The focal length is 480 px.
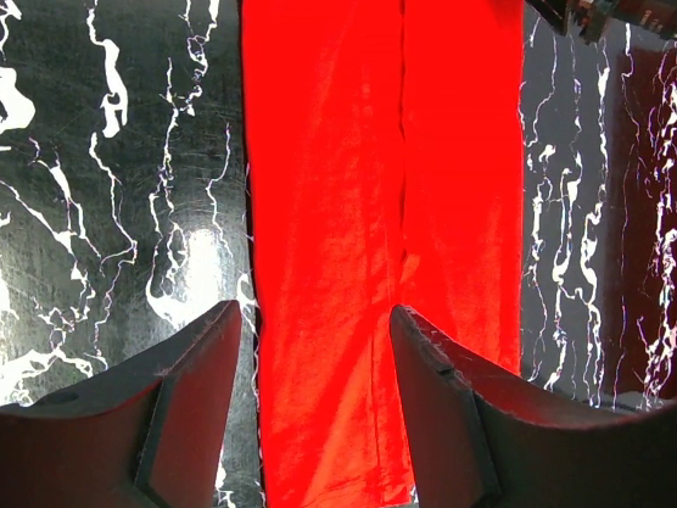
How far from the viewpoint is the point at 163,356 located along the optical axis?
0.095 metres

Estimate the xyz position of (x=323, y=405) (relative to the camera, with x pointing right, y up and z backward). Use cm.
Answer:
(-1.1, -10.4, -32.8)

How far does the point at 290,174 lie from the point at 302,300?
3.25 inches

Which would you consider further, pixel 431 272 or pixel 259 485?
pixel 431 272

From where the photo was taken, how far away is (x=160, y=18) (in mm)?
265

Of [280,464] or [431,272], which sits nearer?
[280,464]

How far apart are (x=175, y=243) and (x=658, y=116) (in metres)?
0.502

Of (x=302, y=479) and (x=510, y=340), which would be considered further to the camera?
(x=510, y=340)

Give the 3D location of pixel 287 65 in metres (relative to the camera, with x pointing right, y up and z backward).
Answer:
(-0.032, 0.119, -0.297)

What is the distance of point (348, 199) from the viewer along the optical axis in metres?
0.324

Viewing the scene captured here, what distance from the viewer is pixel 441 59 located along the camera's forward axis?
0.348 m

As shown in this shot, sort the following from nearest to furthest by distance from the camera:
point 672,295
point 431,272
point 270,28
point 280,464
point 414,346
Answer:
1. point 414,346
2. point 270,28
3. point 280,464
4. point 431,272
5. point 672,295

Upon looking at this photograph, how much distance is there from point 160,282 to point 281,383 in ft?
0.340

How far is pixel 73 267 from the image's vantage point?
0.830 ft

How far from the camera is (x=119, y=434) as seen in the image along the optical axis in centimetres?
6.1

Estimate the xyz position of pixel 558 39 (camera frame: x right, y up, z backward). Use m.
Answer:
(0.194, 0.189, -0.421)

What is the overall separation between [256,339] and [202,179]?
0.351 feet

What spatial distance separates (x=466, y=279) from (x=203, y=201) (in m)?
0.211

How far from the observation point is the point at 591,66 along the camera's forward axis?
44.5 cm

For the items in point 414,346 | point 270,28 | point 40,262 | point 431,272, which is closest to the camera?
point 414,346

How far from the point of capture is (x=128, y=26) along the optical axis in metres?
0.258

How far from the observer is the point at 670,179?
0.520 meters

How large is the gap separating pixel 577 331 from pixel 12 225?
1.536ft
